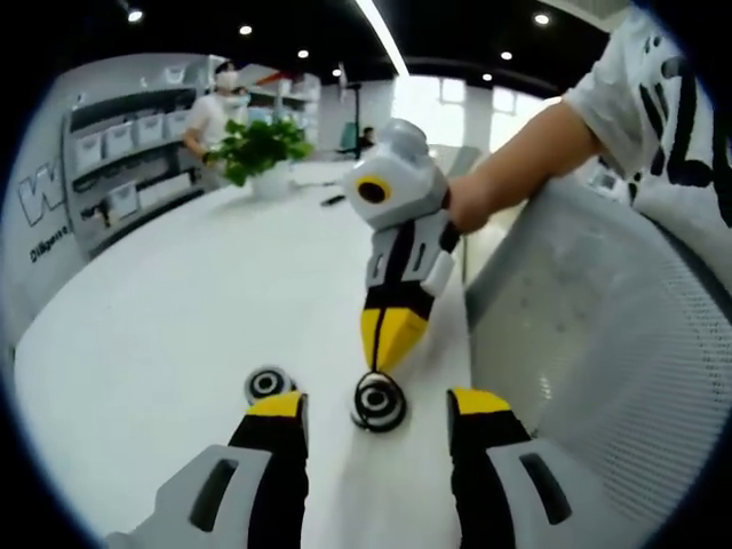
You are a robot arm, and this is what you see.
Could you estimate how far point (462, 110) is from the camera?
about 148.9in
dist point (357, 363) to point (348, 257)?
about 8.1in
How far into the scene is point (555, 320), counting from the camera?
about 7.3in
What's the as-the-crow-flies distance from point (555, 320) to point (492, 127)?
about 207.8in
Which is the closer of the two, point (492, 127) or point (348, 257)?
point (348, 257)
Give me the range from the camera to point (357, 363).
about 8.6in
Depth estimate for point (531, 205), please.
about 9.4in
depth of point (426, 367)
about 8.4in
